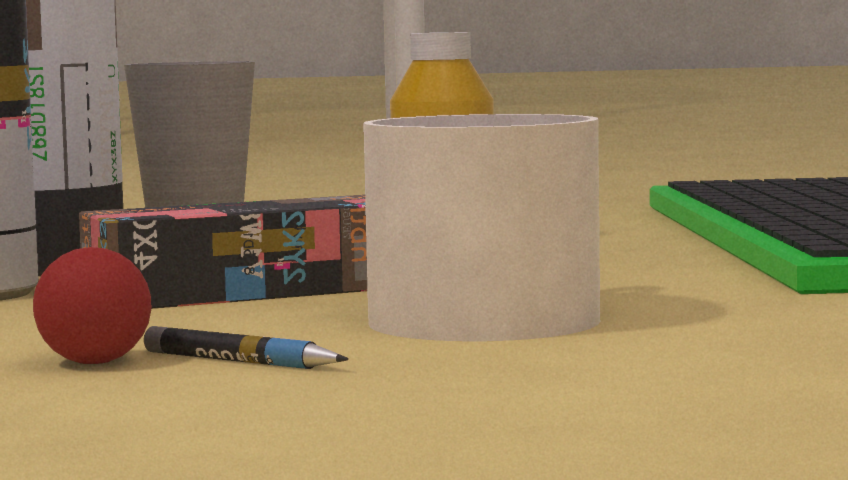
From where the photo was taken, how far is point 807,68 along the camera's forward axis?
12.689 feet

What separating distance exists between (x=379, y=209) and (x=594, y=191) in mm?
80

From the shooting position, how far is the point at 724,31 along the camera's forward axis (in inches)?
157.85

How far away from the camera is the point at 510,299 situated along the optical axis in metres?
0.671

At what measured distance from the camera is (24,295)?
81.0 cm

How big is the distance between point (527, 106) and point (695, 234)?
147.8 centimetres

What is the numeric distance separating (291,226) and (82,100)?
147mm

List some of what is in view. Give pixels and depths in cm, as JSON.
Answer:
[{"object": "mug", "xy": [482, 226], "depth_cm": 66.8}, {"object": "cup", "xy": [191, 130], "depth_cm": 96.4}]

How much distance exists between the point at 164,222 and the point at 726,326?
231mm

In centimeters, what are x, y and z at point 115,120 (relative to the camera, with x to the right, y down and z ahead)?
(-14.7, -5.7, 89.5)

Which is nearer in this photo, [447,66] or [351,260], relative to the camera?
[351,260]

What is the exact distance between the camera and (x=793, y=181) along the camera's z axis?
1093 mm

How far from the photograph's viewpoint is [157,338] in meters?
0.657

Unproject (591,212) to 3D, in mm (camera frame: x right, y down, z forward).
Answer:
(62, -10, 692)

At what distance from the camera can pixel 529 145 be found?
667 mm

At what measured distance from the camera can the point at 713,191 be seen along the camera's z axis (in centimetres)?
104.2

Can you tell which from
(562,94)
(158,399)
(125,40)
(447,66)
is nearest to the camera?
(158,399)

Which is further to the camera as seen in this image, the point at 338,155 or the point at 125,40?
the point at 125,40
